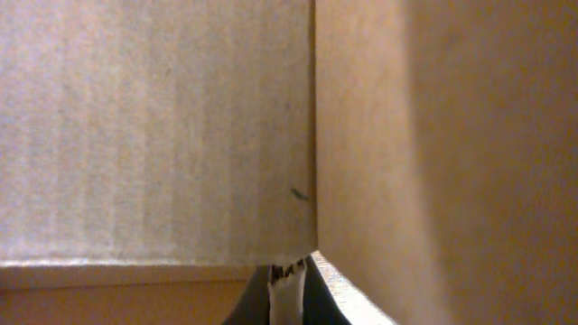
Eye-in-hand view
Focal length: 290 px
[request] Say whether the spot at pixel (25, 283) sits closer to the lens than the spot at pixel (255, 291) does. True or false?
[reply] false
[request] Guess how far the spot at pixel (298, 282) is from the lens. Report lengths in meters. Number only.
[reply] 0.073
[request] The spot at pixel (52, 300) — depth in meters? Number only.
[reply] 0.155
[request] The spot at pixel (303, 276) is how far from the camera in meters? Number only.
[reply] 0.075
